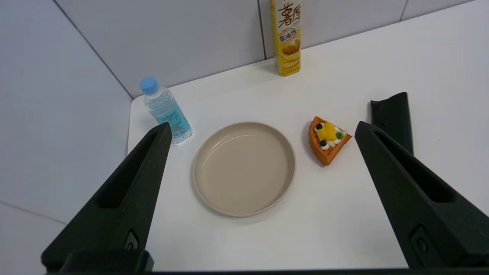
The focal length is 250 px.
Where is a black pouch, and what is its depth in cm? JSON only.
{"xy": [393, 119], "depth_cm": 50.1}
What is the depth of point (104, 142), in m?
0.54
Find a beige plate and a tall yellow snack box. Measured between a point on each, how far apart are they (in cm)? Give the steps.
Beige plate: pixel (244, 167), depth ≈ 52.9 cm
Tall yellow snack box: pixel (287, 36), depth ≈ 55.9 cm
Offset in the image plane ≈ 31.1 cm
Depth offset = 55.9 − 52.9 = 3.0 cm
Straight-line distance = √(offset in the image plane² + depth offset²) = √(31.1² + 3.0²) = 31.2 cm
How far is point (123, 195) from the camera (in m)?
0.08
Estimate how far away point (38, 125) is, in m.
0.38
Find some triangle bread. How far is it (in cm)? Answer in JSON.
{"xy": [328, 139], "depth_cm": 48.4}
